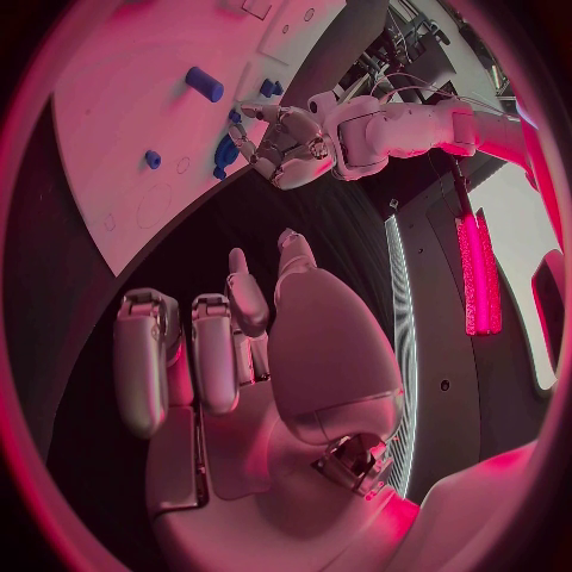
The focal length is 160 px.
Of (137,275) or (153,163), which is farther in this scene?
(137,275)

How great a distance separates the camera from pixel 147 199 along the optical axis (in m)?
0.150

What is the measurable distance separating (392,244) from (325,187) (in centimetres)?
200.4

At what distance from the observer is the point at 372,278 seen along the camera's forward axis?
160.1 centimetres

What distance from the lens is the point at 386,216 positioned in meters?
2.787

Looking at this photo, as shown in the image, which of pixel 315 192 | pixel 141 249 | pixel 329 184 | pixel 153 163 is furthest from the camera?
pixel 329 184

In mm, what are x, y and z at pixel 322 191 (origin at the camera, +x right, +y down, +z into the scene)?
(347, -650, 1260)

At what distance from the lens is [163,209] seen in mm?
196

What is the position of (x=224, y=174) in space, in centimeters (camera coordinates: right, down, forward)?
(-11.1, -17.2, 27.1)

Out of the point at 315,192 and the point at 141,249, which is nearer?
the point at 141,249

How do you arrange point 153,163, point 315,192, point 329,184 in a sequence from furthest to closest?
point 329,184 > point 315,192 > point 153,163

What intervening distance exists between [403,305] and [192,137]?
2694 millimetres

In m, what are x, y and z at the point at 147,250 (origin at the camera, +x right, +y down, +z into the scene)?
(-0.232, -0.048, 0.215)

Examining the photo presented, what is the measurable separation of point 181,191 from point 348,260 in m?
1.307

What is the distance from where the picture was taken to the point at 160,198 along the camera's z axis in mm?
174

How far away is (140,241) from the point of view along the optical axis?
180 millimetres

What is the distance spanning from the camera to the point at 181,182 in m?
0.199

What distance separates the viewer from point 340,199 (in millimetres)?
1509

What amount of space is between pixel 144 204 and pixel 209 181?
0.148 meters

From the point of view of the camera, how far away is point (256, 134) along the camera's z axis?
0.302 m

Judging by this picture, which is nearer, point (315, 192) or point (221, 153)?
point (221, 153)

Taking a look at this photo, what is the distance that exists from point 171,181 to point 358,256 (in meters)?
1.570

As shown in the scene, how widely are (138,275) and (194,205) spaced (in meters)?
0.155
